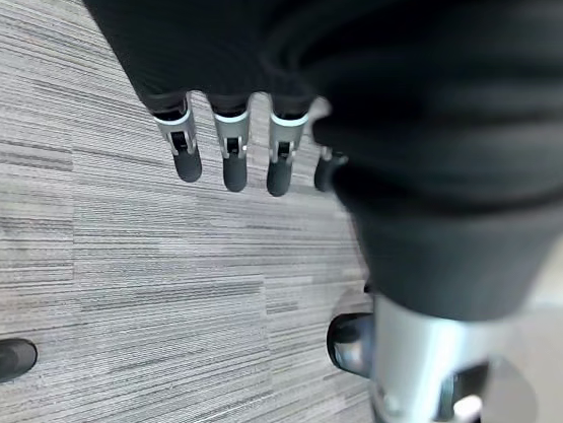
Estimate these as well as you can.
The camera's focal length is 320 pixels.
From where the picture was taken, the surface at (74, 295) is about 52.7 cm away.
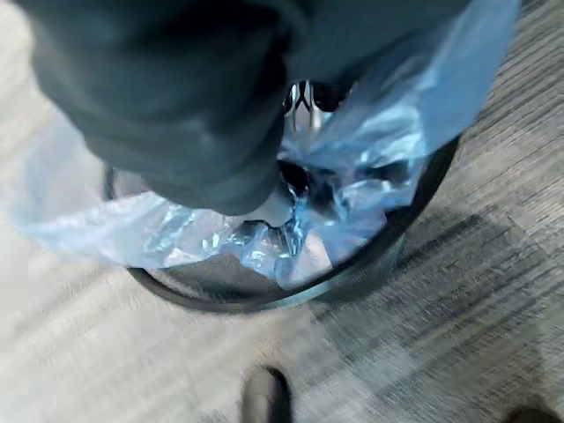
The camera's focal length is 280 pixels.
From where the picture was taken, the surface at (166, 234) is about 12.3 cm away.
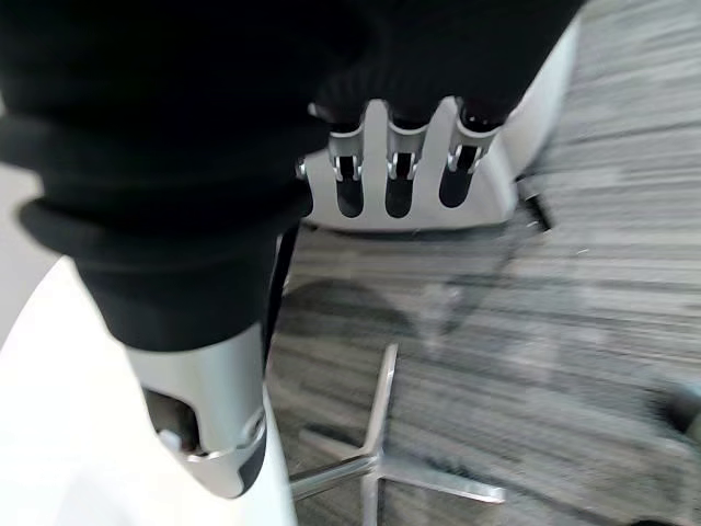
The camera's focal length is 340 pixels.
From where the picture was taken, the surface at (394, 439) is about 66.4 cm away.
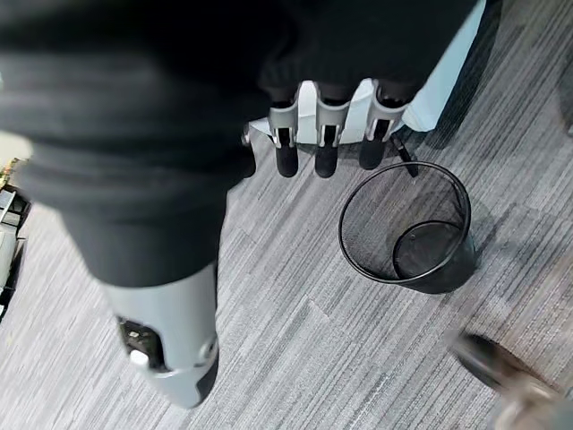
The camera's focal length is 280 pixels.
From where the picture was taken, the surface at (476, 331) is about 53.7 cm away.
